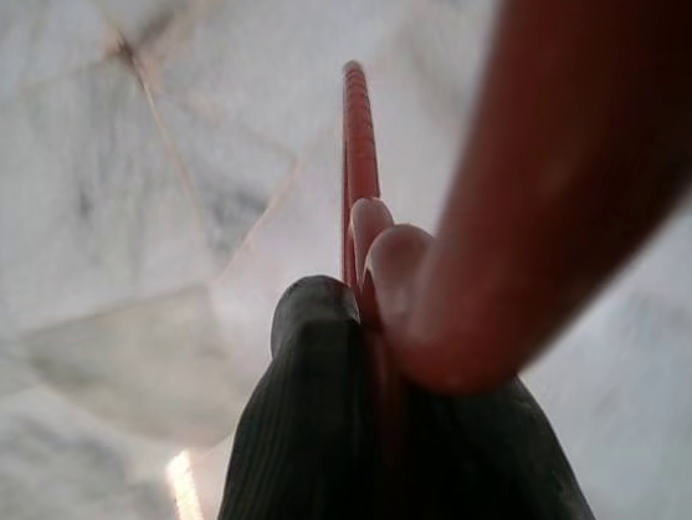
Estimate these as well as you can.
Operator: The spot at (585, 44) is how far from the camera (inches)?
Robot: ~4.0 inches
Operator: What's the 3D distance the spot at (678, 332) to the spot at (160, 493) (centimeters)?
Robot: ~75.0 centimeters
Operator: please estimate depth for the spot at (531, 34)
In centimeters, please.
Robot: ~11.0 centimeters
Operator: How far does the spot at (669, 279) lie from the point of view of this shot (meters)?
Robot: ~0.566 meters
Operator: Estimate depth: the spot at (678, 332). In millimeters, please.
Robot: ~588 millimeters
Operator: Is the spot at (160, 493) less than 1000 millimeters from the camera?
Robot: Yes
